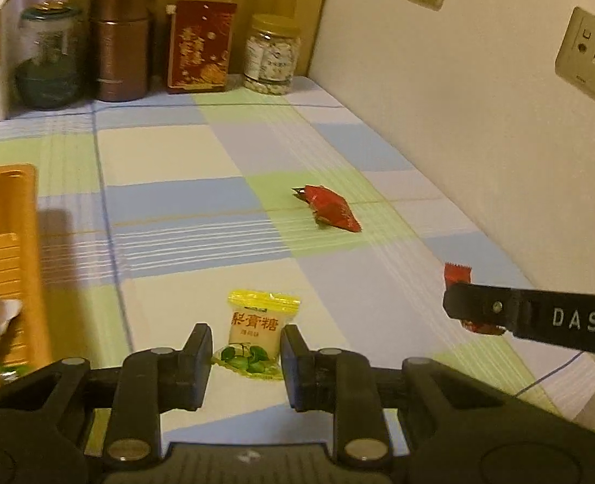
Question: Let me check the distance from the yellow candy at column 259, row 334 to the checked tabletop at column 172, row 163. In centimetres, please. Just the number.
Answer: 39.2

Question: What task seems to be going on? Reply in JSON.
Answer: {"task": "picking up a wrapped candy with a gripper"}

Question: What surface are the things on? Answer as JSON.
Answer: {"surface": "table", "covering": "pastel checked tablecloth"}

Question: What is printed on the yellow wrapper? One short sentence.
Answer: It has red Chinese characters above a picture of green leaves.

